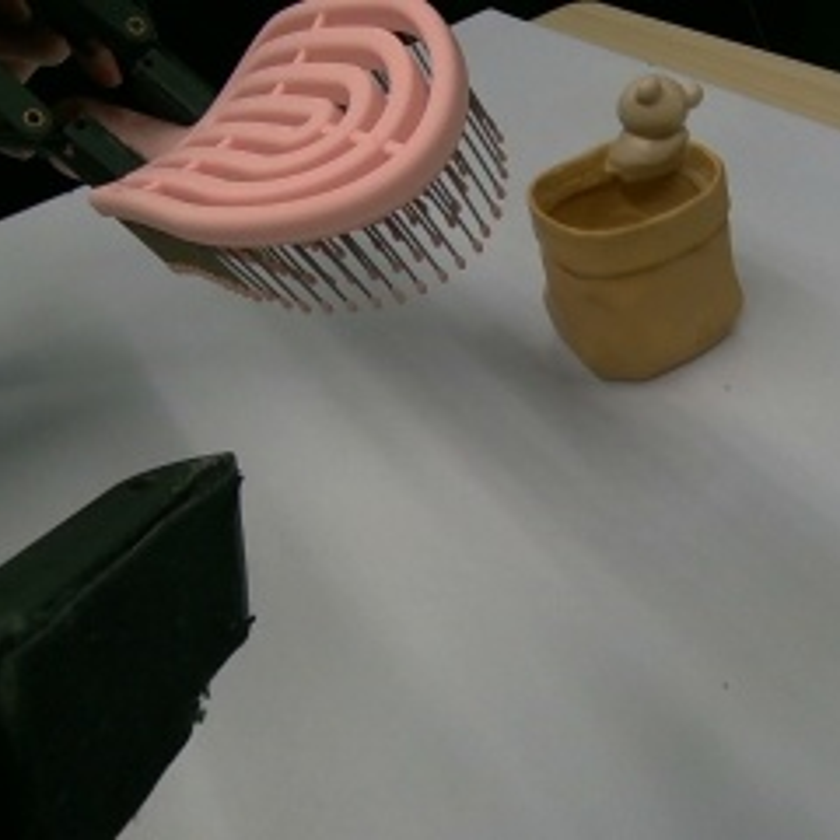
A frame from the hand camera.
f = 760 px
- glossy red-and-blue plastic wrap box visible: NO.
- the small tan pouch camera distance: 11 inches.
